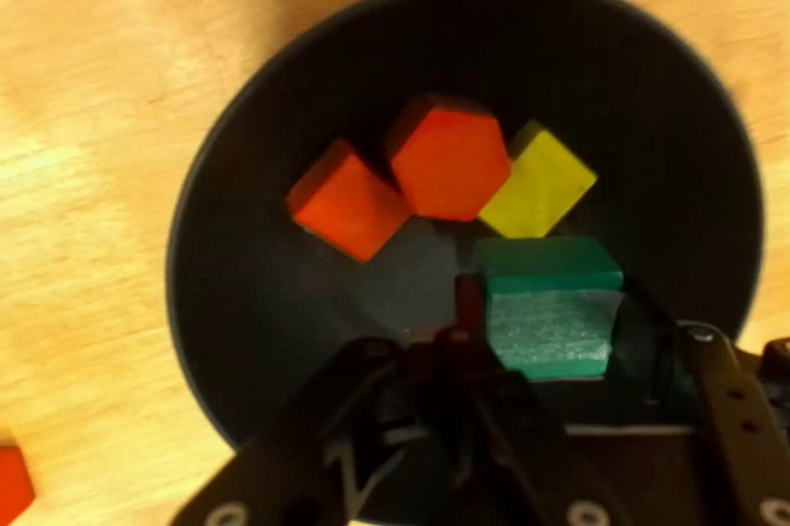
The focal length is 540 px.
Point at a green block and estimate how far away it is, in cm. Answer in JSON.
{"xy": [554, 332], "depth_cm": 15.9}
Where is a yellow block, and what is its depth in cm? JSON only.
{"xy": [540, 185], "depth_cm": 18.3}
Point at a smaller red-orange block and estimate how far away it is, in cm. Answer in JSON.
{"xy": [351, 207], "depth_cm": 16.9}
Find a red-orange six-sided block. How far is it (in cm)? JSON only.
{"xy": [450, 164], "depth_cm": 16.4}
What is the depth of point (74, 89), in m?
0.17
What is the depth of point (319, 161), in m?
0.17
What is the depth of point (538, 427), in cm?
8.8
